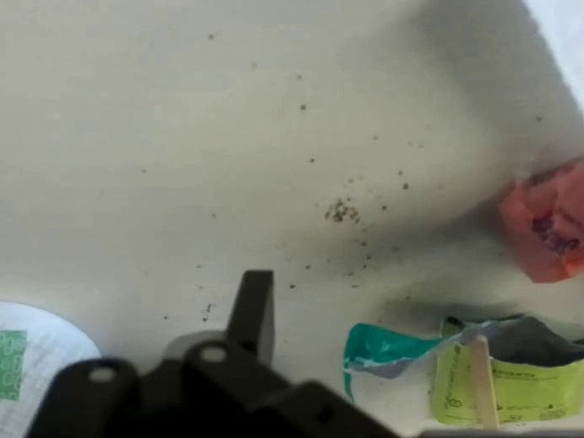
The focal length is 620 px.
Q1. Verify: the small pink paper at <568, 221> has smaller depth from the camera than the wooden stick at <483, 383>.
A: No B: Yes
A1. B

Q2. Taking point <540, 228> as the closer one, how much farther is the torn yellow-green sachet at <536, 391>?
A: 0.038 m B: 0.058 m C: 0.088 m
A2. B

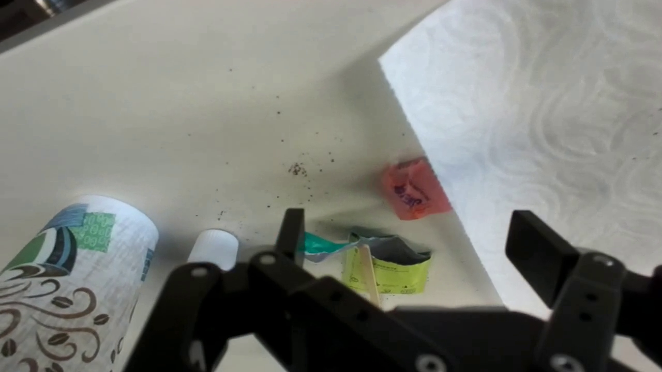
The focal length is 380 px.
Q3. Verify: the small pink paper at <415, 190> has smaller depth from the camera than the yellow-green wrapper at <398, 277>.
A: No B: Yes
A3. B

